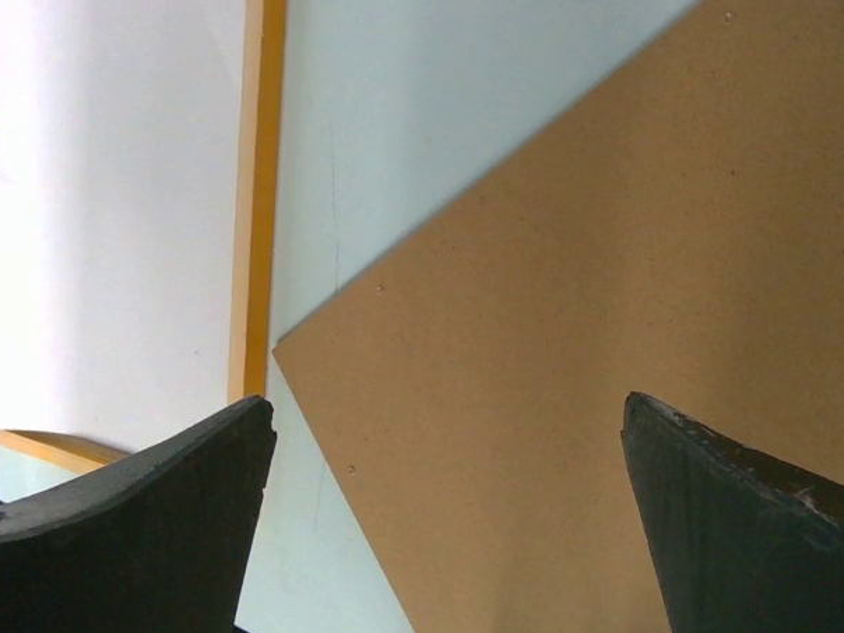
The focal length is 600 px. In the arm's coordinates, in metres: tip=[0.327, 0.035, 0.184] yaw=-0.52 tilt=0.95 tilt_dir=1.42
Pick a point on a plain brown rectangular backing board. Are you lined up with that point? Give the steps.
Plain brown rectangular backing board: at (745, 245)
Going straight down, the gripper lands at: (596, 366)
Error right in the picture: about 0.066 m
Error up in the picture: about 0.055 m
Picture right, in the arm's axes = (cos(yaw), sin(yaw)) = (cos(-0.52), sin(-0.52)) = (0.868, -0.497)
Picture up, in the arm's axes = (-sin(yaw), cos(yaw)) = (0.497, 0.868)
Move = error right * picture right + error up * picture up = 0.066 * (0.868, -0.497) + 0.055 * (0.497, 0.868) = (0.085, 0.015) m
New position = tip + move = (0.327, 0.035) + (0.085, 0.015) = (0.412, 0.050) m
Distance to move = sqrt(0.085^2 + 0.015^2) = 0.086 m
Lined up (within 0.02 m)? 0.086 >= 0.02, so no
